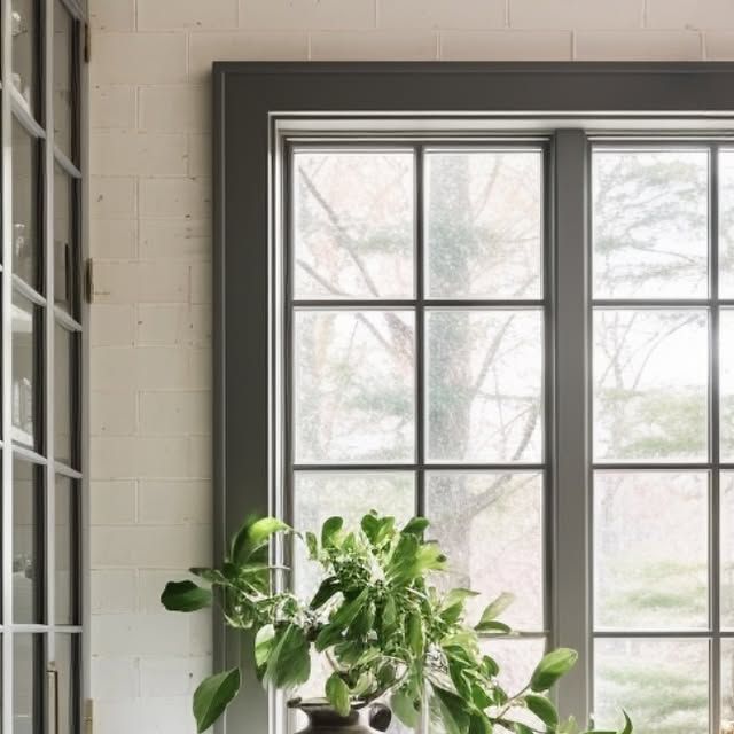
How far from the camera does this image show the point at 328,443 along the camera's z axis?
4.91 meters

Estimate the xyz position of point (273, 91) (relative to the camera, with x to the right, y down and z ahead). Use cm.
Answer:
(-20, -60, 466)

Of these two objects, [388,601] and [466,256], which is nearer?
[388,601]

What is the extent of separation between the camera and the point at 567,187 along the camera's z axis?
15.9 feet

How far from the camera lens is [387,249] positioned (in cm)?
494

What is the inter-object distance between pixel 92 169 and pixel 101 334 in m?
0.36

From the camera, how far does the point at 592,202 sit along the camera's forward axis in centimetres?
493

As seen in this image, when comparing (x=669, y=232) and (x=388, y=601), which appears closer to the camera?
(x=388, y=601)

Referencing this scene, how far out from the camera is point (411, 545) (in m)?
4.22

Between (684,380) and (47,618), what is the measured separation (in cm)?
166

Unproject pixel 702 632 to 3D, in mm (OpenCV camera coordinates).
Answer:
(755, 598, 4868)

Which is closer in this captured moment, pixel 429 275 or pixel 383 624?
pixel 383 624

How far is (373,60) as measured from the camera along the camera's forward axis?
470cm

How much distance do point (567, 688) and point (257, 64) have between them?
60.2 inches

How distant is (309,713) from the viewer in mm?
4327

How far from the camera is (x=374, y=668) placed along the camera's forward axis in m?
4.29

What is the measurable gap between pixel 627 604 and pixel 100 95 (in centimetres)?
164

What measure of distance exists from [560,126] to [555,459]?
2.44ft

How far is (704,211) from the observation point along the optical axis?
4951mm

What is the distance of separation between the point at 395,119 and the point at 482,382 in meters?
0.64

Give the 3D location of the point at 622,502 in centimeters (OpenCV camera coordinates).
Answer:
(58, 31, 491)
